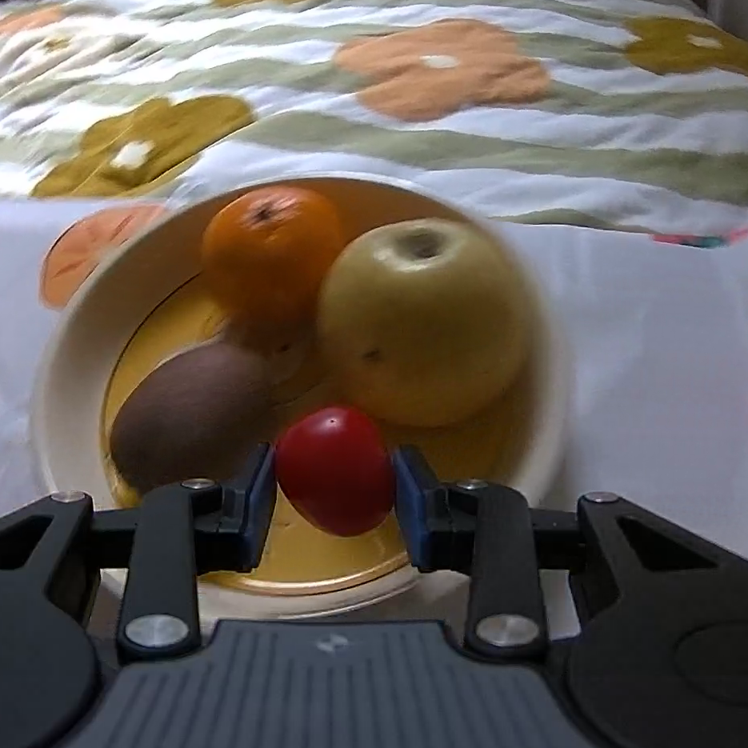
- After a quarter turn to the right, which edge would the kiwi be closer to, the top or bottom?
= top
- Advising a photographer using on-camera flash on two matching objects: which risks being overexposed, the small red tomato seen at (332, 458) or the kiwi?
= the small red tomato
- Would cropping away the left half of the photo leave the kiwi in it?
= no
